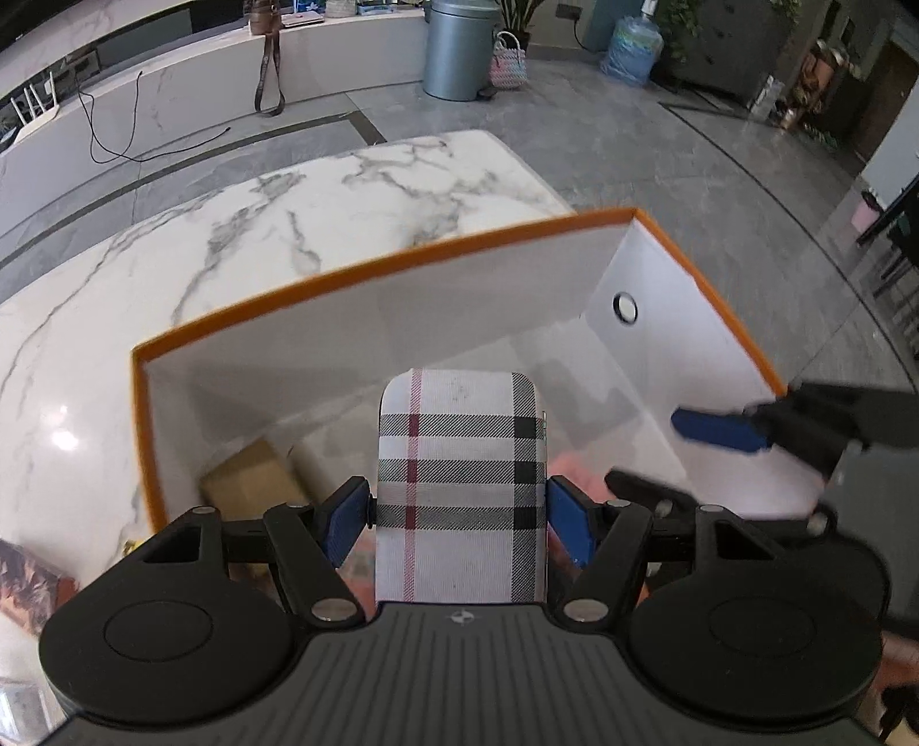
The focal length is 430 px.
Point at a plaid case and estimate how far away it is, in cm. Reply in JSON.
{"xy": [460, 490], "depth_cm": 13.8}
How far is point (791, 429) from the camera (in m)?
0.14
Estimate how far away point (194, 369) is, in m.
0.18
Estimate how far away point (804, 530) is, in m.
0.10
